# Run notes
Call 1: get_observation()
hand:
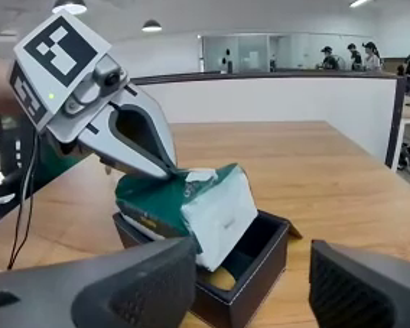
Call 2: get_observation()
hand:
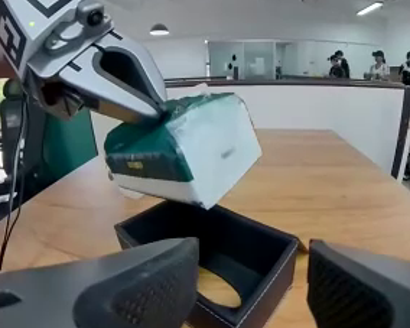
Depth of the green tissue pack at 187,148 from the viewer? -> About 0.16m from the camera.
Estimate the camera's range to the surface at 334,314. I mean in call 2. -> Close to 0.08m.
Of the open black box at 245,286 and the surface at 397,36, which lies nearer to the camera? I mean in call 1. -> Should be the open black box at 245,286.
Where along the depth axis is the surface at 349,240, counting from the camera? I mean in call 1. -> About 0.31m.
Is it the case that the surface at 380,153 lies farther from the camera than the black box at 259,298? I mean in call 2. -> yes
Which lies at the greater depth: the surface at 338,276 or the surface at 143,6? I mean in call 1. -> The farther one is the surface at 143,6.
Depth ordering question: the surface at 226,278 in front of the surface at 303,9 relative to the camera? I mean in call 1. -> yes
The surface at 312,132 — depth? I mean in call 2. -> About 0.98m from the camera.
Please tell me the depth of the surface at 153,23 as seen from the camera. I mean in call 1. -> 5.38m or so.
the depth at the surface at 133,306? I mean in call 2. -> Looks like 0.08m.
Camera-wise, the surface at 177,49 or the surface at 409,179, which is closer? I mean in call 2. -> Going with the surface at 409,179.
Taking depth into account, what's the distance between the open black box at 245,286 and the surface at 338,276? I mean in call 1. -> My estimate is 0.14m.
